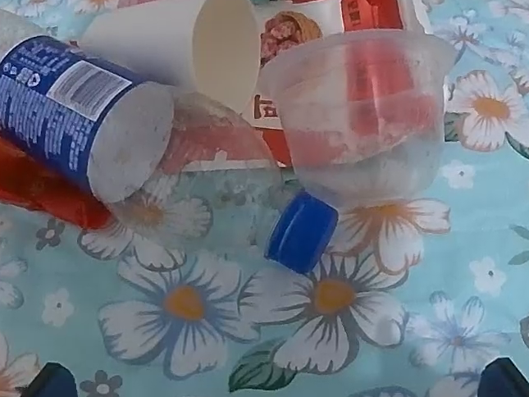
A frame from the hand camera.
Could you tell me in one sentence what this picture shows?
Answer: A clear bottle with a blue cap, a blue can-like container, a pale cup, a see-through tub and some red packaging are gathered on a light blue-green flowered cloth.
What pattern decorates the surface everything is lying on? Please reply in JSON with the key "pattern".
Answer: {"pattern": "floral"}
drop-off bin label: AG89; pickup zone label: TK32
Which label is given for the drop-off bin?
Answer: AG89
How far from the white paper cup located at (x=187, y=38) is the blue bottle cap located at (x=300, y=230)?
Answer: About 0.103 meters
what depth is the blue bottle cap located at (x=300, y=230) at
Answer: About 0.193 meters
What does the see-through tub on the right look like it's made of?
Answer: Clear plastic
